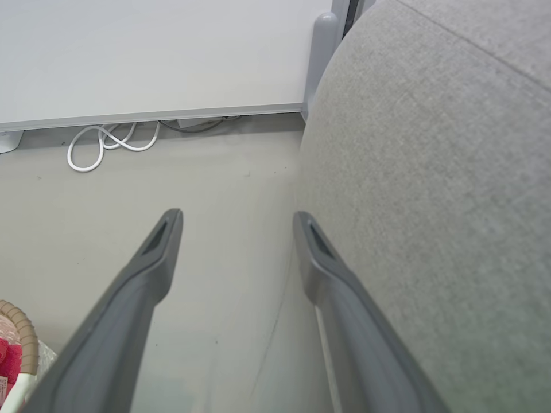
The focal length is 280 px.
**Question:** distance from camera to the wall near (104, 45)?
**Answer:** I'd estimate 44.0 centimeters.

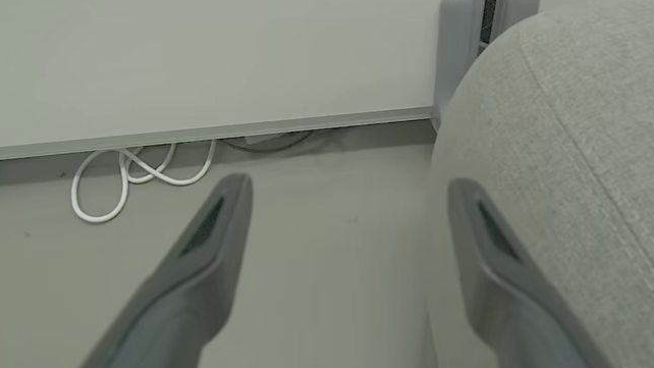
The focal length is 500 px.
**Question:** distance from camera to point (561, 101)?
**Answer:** I'd estimate 23.1 centimeters.

